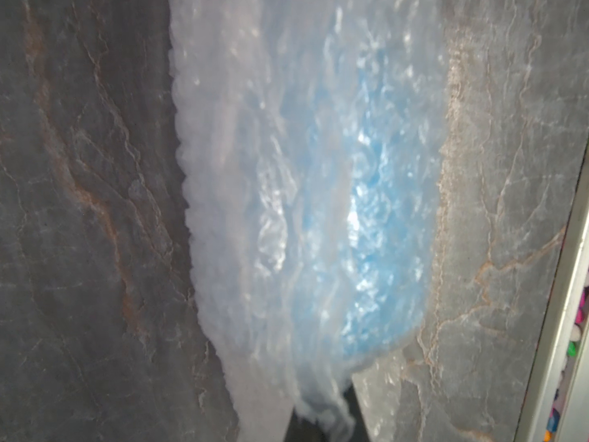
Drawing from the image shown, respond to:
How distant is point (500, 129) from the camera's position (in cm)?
13.7

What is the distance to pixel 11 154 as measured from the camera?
160mm

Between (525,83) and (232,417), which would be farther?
(232,417)

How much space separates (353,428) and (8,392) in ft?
0.74

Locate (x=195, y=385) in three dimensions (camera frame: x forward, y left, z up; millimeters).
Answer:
(173, 59, -94)

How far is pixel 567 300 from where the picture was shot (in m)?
0.15

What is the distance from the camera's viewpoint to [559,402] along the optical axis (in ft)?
0.53

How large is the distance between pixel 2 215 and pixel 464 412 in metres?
0.29

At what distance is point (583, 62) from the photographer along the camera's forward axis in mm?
129

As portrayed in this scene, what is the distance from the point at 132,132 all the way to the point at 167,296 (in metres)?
0.09

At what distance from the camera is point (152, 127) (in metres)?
0.15

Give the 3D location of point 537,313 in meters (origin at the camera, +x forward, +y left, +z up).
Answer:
(0.150, -0.145, -0.052)

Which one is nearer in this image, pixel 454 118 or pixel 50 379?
pixel 454 118

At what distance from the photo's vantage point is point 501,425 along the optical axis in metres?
0.16

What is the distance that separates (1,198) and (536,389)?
1.088 feet

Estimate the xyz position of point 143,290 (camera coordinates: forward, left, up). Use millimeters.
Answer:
(166, 86, -37)

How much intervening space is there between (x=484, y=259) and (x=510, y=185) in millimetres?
41

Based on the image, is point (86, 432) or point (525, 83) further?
point (86, 432)

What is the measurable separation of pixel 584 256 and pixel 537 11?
0.428 feet

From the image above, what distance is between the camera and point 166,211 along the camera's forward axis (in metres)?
0.16

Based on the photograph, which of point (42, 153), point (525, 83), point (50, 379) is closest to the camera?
point (525, 83)

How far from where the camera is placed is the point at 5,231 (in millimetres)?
167

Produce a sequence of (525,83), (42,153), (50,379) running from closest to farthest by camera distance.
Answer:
(525,83) < (42,153) < (50,379)
